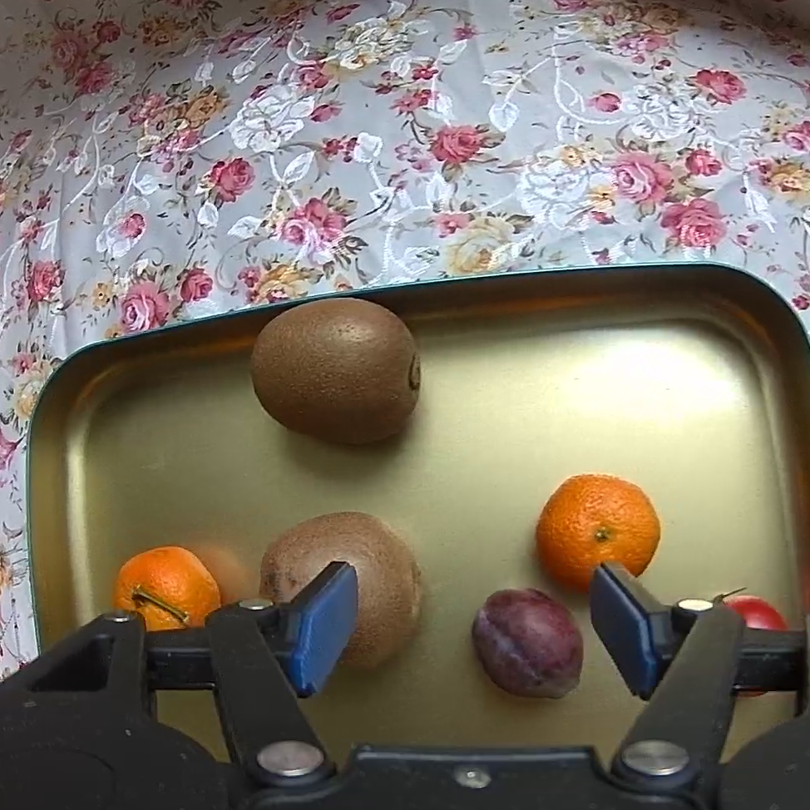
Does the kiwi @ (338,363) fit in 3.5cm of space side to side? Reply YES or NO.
NO
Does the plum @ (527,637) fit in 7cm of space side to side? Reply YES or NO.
YES
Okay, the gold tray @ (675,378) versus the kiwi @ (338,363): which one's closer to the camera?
the kiwi
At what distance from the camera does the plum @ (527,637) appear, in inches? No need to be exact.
roughly 8in
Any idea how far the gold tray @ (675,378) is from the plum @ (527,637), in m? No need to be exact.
roughly 0.11m
